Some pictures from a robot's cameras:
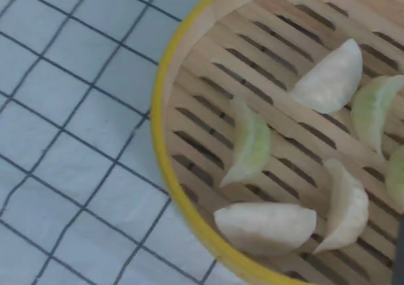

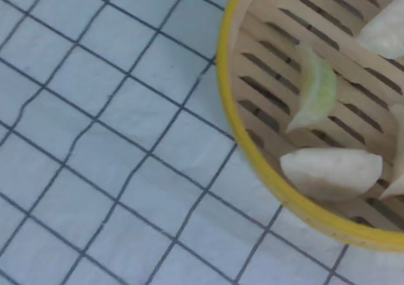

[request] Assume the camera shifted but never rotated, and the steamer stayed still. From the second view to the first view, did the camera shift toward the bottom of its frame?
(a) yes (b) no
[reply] (b)
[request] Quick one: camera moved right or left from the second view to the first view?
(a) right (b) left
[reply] (a)
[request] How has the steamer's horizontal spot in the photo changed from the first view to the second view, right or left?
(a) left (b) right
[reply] (b)
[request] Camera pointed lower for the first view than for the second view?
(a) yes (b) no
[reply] (b)
